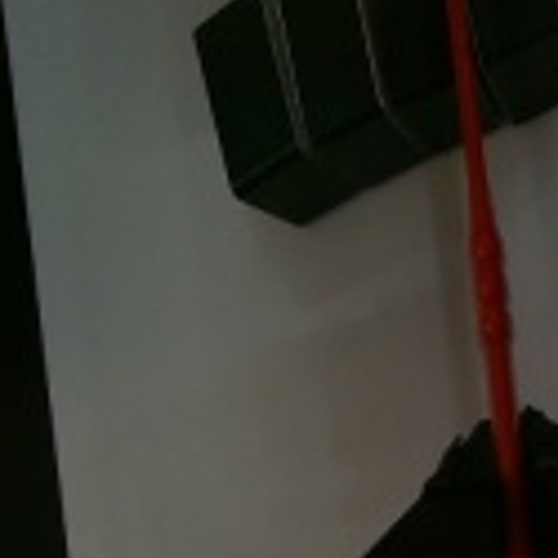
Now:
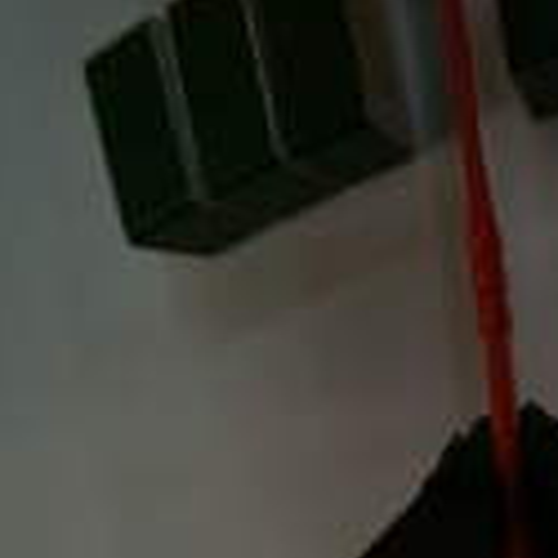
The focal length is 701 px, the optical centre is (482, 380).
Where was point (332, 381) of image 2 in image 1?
[418, 367]
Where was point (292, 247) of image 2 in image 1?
[380, 230]
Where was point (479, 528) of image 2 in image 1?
on the gripper
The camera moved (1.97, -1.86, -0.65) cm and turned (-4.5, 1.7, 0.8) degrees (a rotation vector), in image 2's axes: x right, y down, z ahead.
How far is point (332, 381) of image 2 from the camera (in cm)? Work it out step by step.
In image 1: (418, 367)
Lens distortion: small
Corrected for the turn = (418, 367) rotated by (4.5, -1.7, -0.8) degrees = (396, 313)
Parallax in y = 313 − 381 = -68 px
Pixels from centre = 313 − 380 = -67 px
Depth = (focal length × move down − pixels from centre × move ahead) / parallax = (701 × (-1.86) − (-67) × (-0.65)) / (-68) = (-1303.86 − 43.55) / (-68) = -1347.41 / (-68) = 19.8 cm
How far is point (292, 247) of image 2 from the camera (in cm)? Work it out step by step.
In image 1: (380, 230)
Lens distortion: small, but non-square pixels can throw off triangulation
Depth by eye ≈ 20.4 cm
